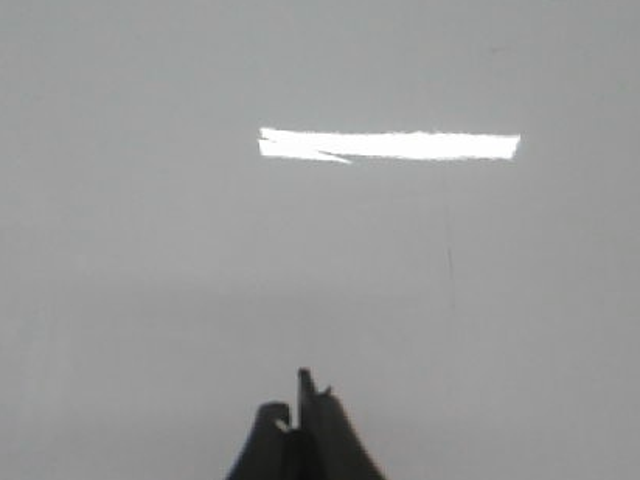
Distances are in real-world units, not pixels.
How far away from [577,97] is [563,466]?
0.536ft

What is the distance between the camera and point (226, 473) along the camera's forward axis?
13.35 inches

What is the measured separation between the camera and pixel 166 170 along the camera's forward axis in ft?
1.161

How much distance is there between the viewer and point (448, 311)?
34.3cm

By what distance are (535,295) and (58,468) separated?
0.749ft

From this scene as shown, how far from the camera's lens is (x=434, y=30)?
35.4 centimetres

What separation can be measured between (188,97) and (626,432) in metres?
0.246

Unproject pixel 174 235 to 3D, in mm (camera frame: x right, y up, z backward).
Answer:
(-67, 2, -350)

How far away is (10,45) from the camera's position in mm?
358

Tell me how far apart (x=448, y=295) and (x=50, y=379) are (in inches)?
7.27

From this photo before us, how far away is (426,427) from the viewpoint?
338 mm

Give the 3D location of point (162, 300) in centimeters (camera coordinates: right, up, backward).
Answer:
(-7.2, -2.8, -34.7)

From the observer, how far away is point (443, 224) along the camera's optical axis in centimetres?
34.6

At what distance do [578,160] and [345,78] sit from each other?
110 millimetres

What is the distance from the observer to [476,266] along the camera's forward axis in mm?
344

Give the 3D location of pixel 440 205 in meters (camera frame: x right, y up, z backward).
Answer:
(0.054, 0.015, -0.347)

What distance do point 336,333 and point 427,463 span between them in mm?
69

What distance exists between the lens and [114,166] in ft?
1.167
